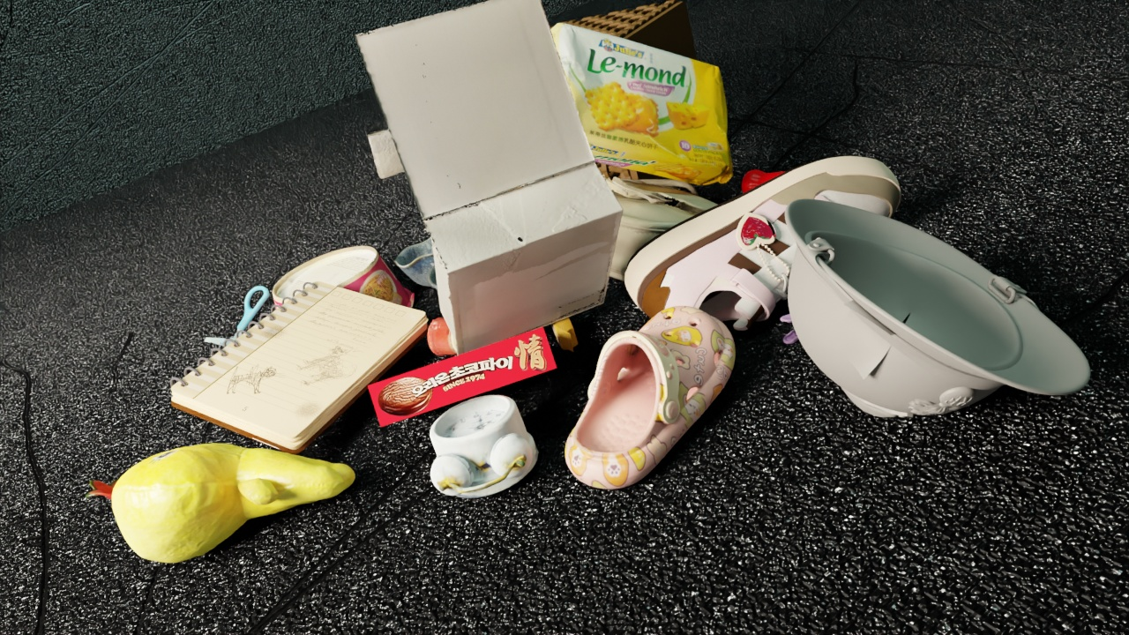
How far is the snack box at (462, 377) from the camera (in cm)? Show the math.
Opposite edges: (373, 407), (550, 347)
Physical size across the line of sight: about 16.8 cm
Size in pixels = sqrt((550 - 373)^2 + (407 - 347)^2) = 187 px
Focal length: about 810 px
Distance = focal length * physical size / size in pixels = 810 * 16.8 / 187 = 72.8 cm
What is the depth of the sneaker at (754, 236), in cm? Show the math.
Opposite edges: (641, 310), (898, 182)
Physical size across the line of sight: about 27.7 cm
Size in pixels = sqrt((898 - 641)^2 + (310 - 182)^2) = 287 px
Distance = focal length * physical size / size in pixels = 810 * 27.7 / 287 = 78.2 cm
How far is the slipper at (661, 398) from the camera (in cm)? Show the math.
Opposite edges: (711, 316), (572, 475)
Physical size across the line of sight: about 17.1 cm
Size in pixels = sqrt((711 - 572)^2 + (475 - 316)^2) = 211 px
Distance = focal length * physical size / size in pixels = 810 * 17.1 / 211 = 65.6 cm
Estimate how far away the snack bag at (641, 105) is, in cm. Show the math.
Opposite edges: (553, 28), (731, 177)
Physical size across the line of sight: about 27.4 cm
Size in pixels = sqrt((731 - 553)^2 + (177 - 28)^2) = 232 px
Distance = focal length * physical size / size in pixels = 810 * 27.4 / 232 = 95.7 cm
